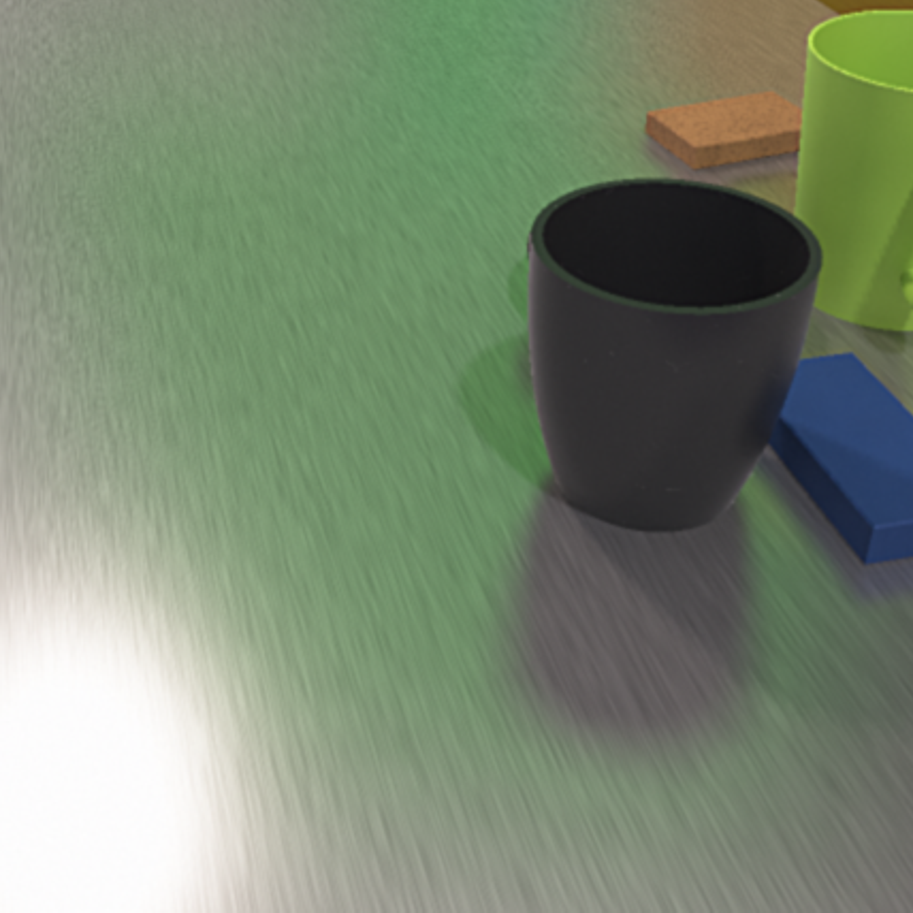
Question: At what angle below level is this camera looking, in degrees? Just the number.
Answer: 37

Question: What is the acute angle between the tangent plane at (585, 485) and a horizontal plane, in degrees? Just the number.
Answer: 75

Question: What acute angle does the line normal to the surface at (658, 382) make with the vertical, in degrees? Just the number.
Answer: 87

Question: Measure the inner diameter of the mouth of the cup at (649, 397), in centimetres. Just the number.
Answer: 8.0

